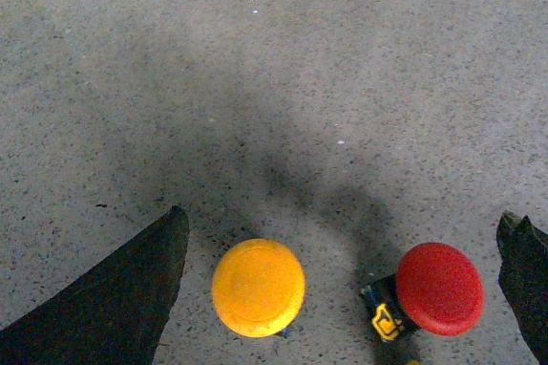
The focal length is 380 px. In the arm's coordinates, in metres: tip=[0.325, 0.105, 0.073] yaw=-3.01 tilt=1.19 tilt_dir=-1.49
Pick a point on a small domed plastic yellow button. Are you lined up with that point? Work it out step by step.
Small domed plastic yellow button: at (259, 288)
Where the gripper would land if it went straight down: (306, 291)
Gap right in the picture ≈ -0.018 m
Gap up in the picture ≈ -0.001 m
Picture right, in the arm's axes = (cos(yaw), sin(yaw)) = (cos(-3.01), sin(-3.01)) = (-0.991, -0.131)
Picture up, in the arm's axes = (-sin(yaw), cos(yaw)) = (0.131, -0.991)
Move = gap right * picture right + gap up * picture up = -0.018 * (-0.991, -0.131) + (-0.001) * (0.131, -0.991) = (0.018, 0.003) m
Goal = tip + move = (0.325, 0.105) + (0.018, 0.003) = (0.343, 0.108) m
Length of the move = sqrt(0.018^2 + 0.003^2) = 0.018 m
Lined up (within 0.02 m)? 0.018 < 0.02, so yes
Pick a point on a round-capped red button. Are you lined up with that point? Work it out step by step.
Round-capped red button: at (439, 288)
Where the gripper would land if it went straight down: (306, 291)
Gap right in the picture ≈ 0.056 m
Gap up in the picture ≈ 0.003 m
Picture right, in the arm's axes = (cos(yaw), sin(yaw)) = (cos(-3.01), sin(-3.01)) = (-0.991, -0.131)
Picture up, in the arm's axes = (-sin(yaw), cos(yaw)) = (0.131, -0.991)
Move = gap right * picture right + gap up * picture up = 0.056 * (-0.991, -0.131) + 0.003 * (0.131, -0.991) = (-0.055, -0.010) m
Goal = tip + move = (0.325, 0.105) + (-0.055, -0.010) = (0.270, 0.095) m
Length of the move = sqrt((-0.055)^2 + (-0.010)^2) = 0.056 m
Lined up (within 0.02 m)? 0.056 >= 0.02, so no
